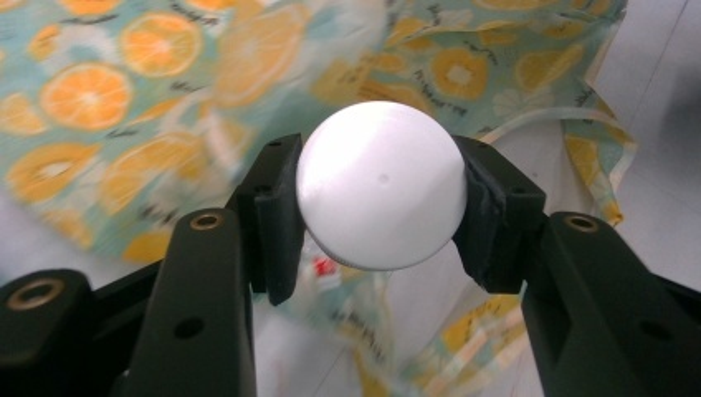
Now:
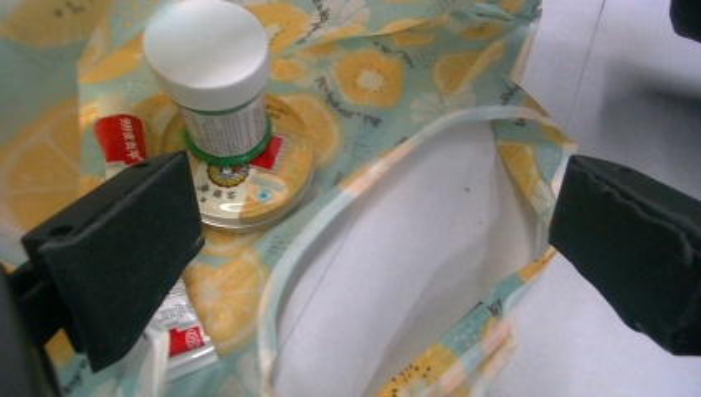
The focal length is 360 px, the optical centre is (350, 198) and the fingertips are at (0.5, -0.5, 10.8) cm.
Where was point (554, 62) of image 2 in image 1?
[626, 63]
